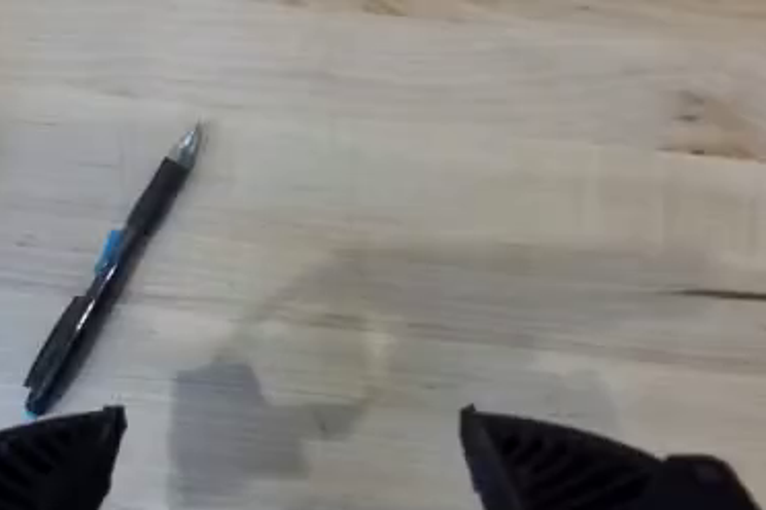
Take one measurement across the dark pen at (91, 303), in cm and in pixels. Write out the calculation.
Physical size ≈ 14.3 cm
Endpoints: (29, 413), (190, 130)
Size in the image = √((190 - 29)² + (413 - 130)²) = 326 px
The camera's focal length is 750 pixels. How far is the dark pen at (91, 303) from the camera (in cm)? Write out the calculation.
Distance from the camera = focal length · physical size / size in the image = 750 · 14.3 / 326 = 32.9 cm
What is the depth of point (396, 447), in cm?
33.6
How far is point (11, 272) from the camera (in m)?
0.34
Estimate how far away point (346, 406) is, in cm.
33.6
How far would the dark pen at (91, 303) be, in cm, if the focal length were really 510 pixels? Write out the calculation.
Distance from the camera = focal length · physical size / size in the image = 510 · 14.3 / 326 = 22.4 cm
